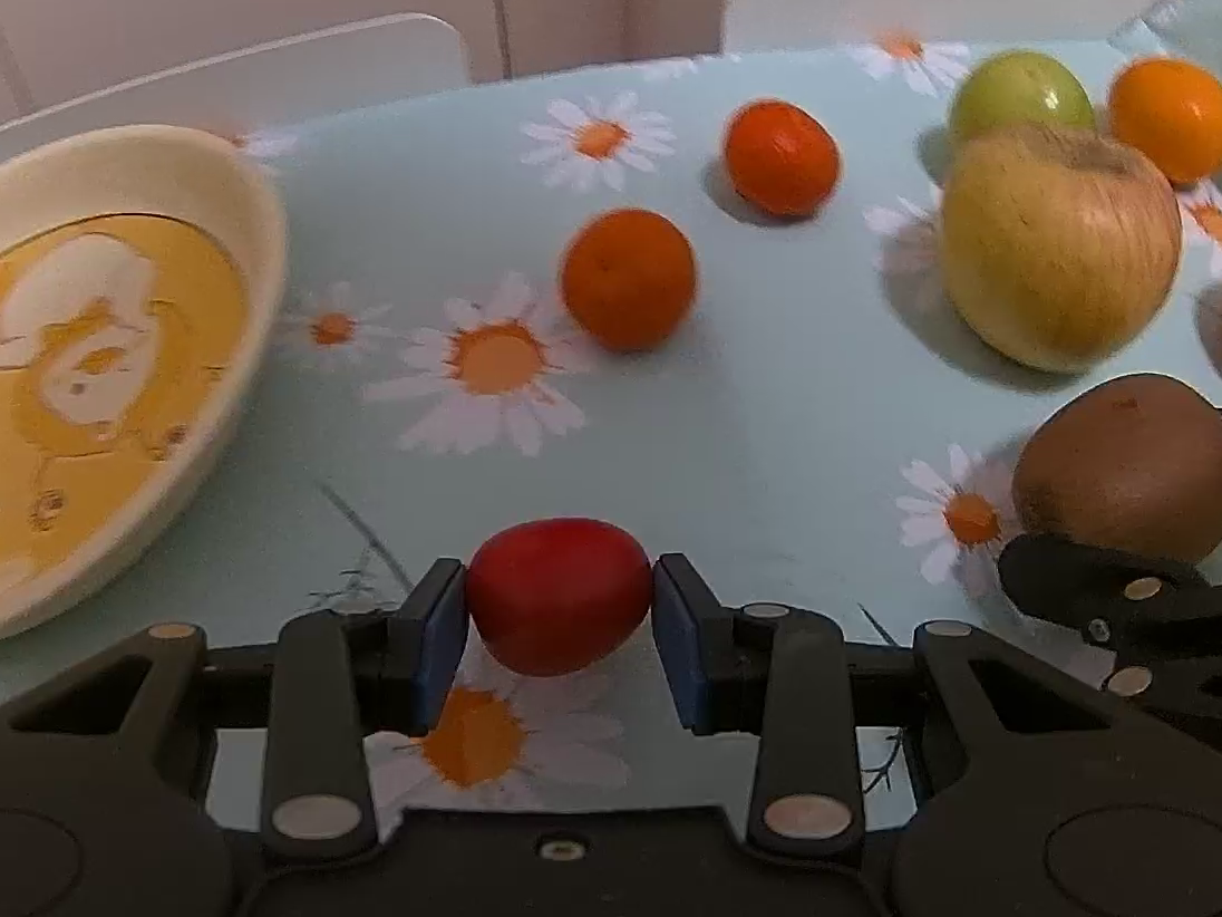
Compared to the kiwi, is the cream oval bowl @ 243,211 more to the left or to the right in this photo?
left

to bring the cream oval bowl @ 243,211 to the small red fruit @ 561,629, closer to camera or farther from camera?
closer

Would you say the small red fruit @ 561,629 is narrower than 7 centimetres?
yes

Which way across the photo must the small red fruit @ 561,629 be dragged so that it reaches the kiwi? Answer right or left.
right

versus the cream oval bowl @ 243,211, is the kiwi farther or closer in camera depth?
closer

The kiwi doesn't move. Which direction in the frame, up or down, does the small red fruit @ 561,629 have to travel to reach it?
up

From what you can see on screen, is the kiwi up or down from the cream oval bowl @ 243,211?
down

